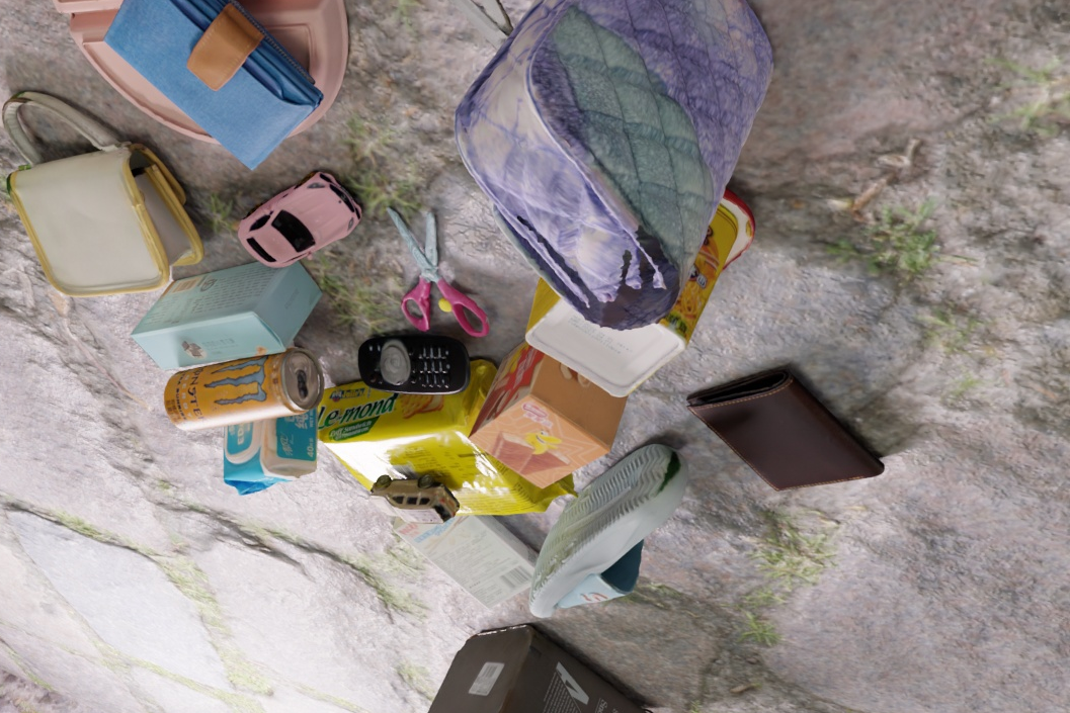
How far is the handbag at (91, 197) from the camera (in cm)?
79.2
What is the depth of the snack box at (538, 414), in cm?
72.9
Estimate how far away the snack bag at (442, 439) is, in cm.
87.8
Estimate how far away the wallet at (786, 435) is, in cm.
71.7
